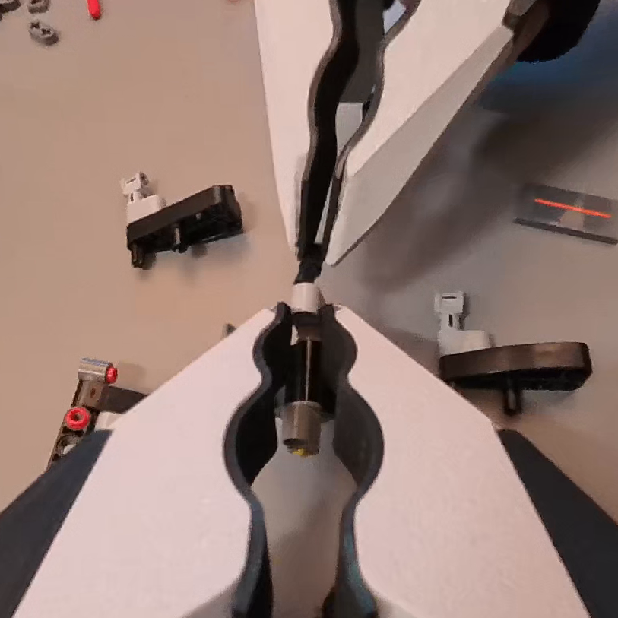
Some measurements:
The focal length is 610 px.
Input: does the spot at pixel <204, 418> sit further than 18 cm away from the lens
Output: No.
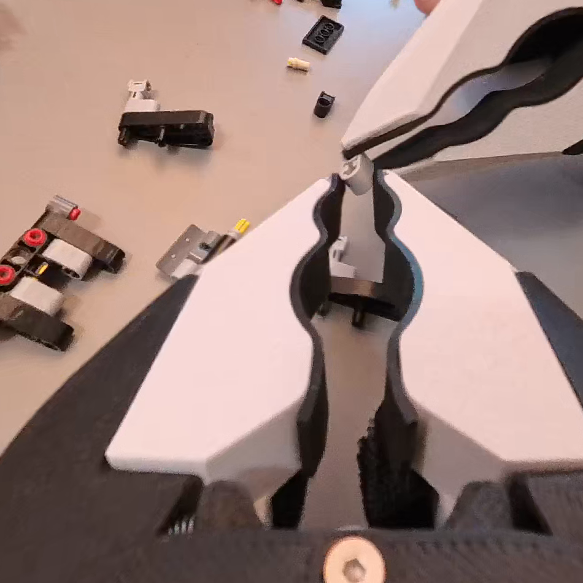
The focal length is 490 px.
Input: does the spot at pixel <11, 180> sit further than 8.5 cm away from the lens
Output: Yes.
